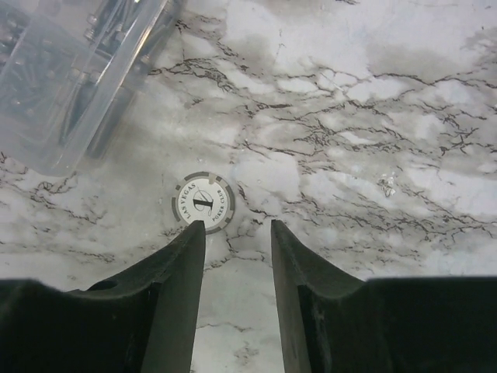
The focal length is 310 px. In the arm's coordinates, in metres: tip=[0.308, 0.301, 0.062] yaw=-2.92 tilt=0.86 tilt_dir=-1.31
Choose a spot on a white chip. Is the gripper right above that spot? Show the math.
White chip: pixel (203, 203)
Where the gripper would land: (244, 217)
Gap right in the image ≈ -0.027 m
Gap up in the image ≈ 0.009 m
Image right, in the arm's axes = (cos(yaw), sin(yaw)) = (cos(-2.92), sin(-2.92)) = (-0.976, -0.220)
Image up, in the arm's axes = (-sin(yaw), cos(yaw)) = (0.220, -0.976)
Move = gap right * image right + gap up * image up = -0.027 * (-0.976, -0.220) + 0.009 * (0.220, -0.976) = (0.028, -0.003) m
New position = tip + move = (0.308, 0.301) + (0.028, -0.003) = (0.336, 0.298) m
Distance to move = sqrt(0.028^2 + (-0.003)^2) = 0.028 m
Lined up (within 0.02 m)? 0.028 >= 0.02, so no
